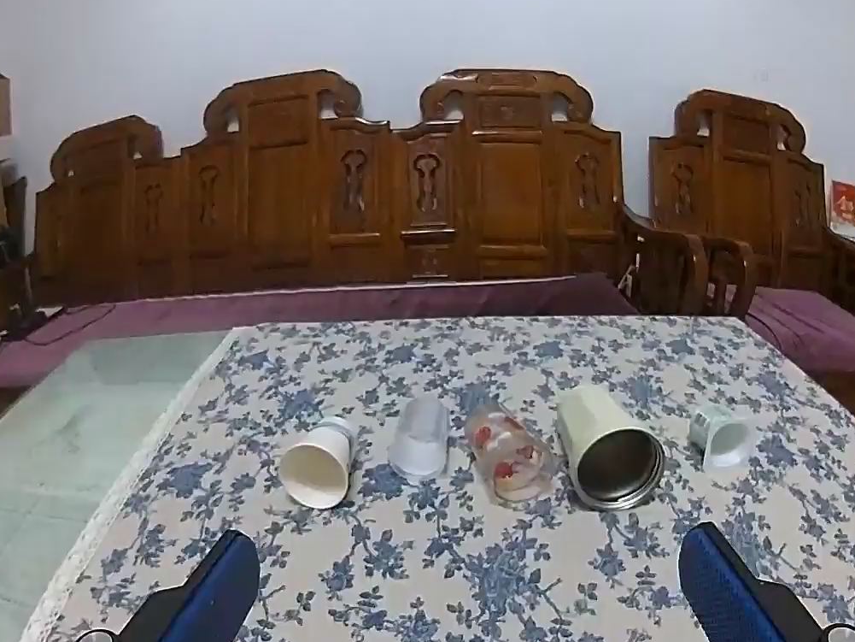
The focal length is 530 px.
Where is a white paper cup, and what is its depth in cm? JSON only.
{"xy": [319, 466], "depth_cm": 48.1}
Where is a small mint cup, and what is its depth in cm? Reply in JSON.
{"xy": [721, 445], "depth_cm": 53.5}
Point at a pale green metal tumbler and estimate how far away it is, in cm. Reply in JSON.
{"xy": [609, 450], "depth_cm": 50.2}
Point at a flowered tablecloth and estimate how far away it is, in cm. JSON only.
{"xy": [471, 624], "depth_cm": 37.5}
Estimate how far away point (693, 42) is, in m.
1.352
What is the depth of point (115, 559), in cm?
40.3
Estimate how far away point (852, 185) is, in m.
1.475
